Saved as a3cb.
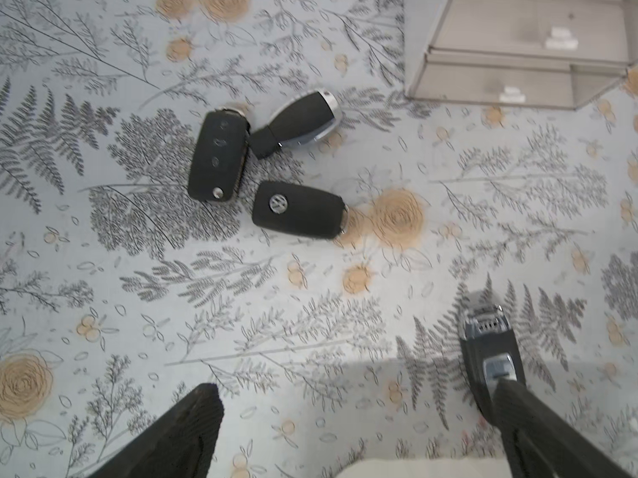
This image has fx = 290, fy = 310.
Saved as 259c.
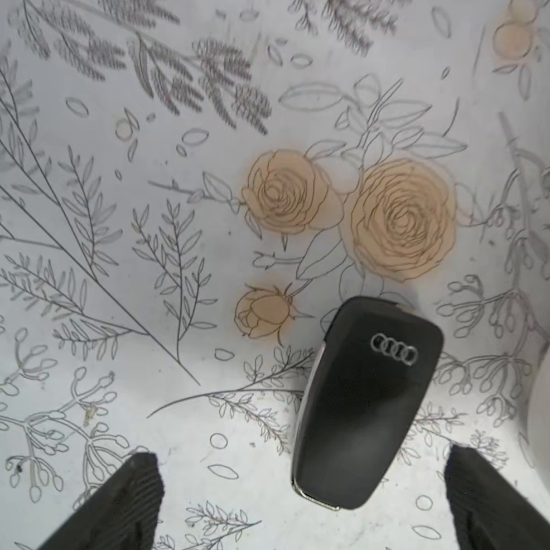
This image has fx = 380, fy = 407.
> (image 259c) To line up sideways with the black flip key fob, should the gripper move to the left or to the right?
right
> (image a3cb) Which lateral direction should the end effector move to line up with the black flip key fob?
left
